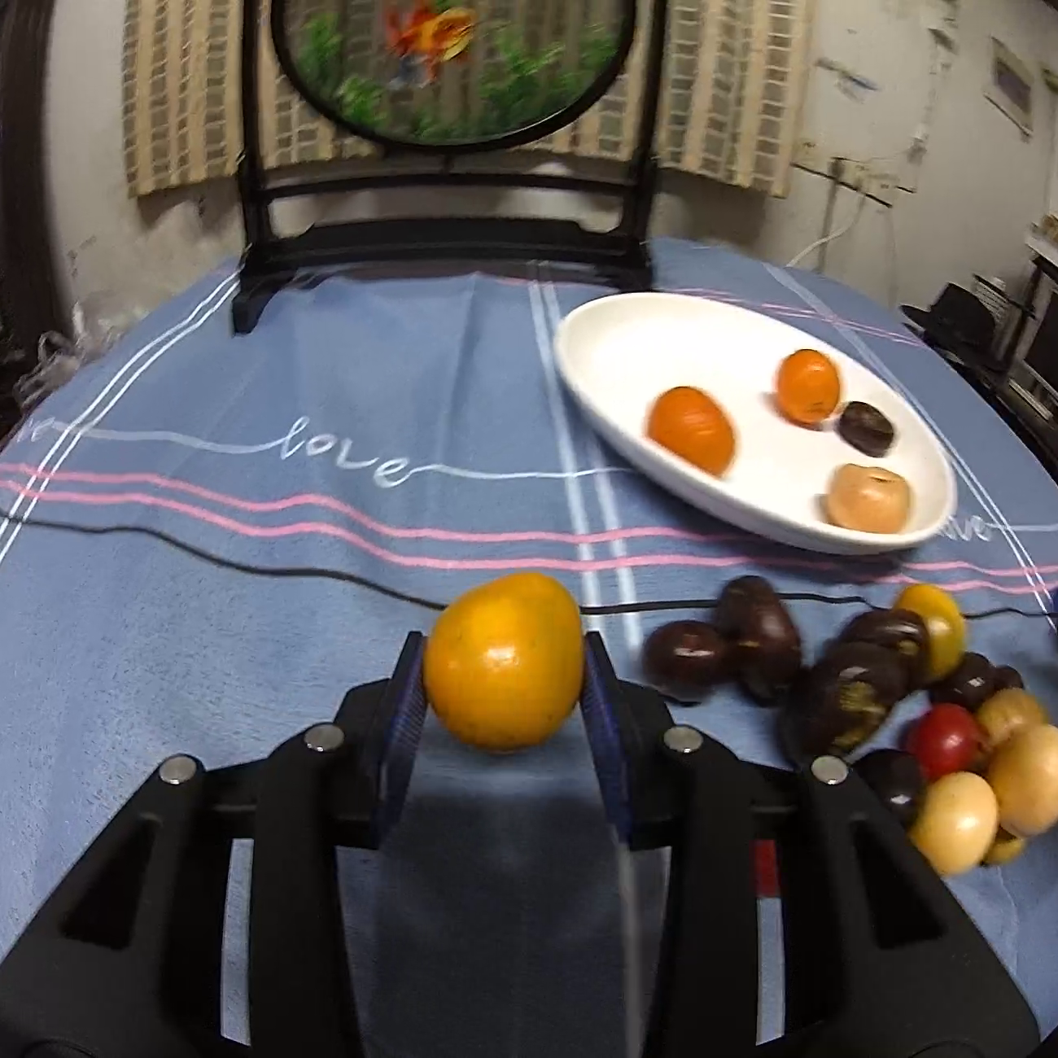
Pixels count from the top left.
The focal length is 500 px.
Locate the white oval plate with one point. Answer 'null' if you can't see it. [631, 343]
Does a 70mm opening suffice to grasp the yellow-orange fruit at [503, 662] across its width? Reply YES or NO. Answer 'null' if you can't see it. YES
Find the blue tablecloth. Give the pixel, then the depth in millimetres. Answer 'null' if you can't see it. [175, 636], 148mm
